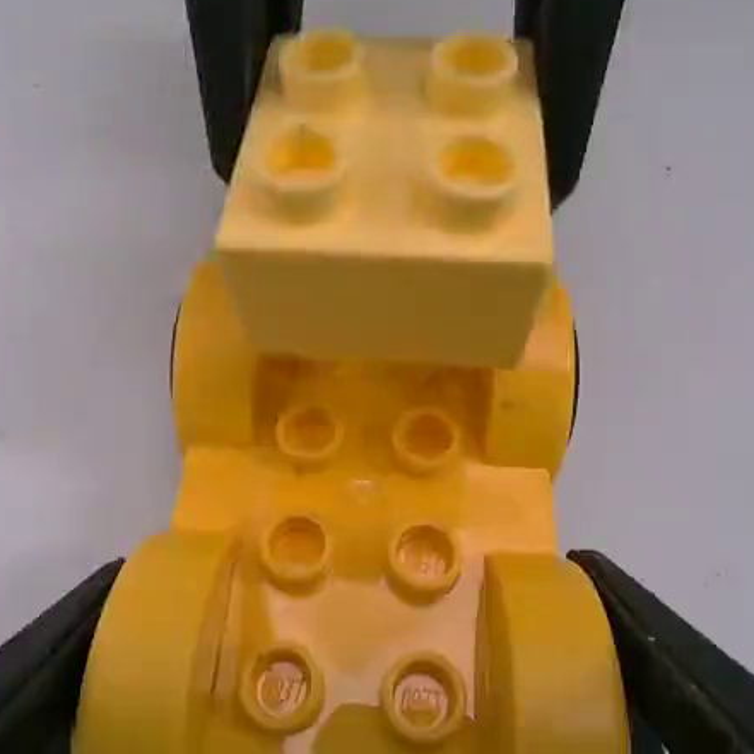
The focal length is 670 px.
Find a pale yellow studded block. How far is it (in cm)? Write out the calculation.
Location: (385, 236)
Edges: (227, 194), (547, 202)
Size in pixels = √((547 - 227)² + (202 - 194)²) = 320 px
Physical size ≈ 3.2 cm
Distance = focal length · physical size / size in pixels = 670 · 3.2 / 320 = 6.7 cm
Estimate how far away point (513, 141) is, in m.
0.070
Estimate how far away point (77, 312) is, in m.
0.135
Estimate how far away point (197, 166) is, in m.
0.160
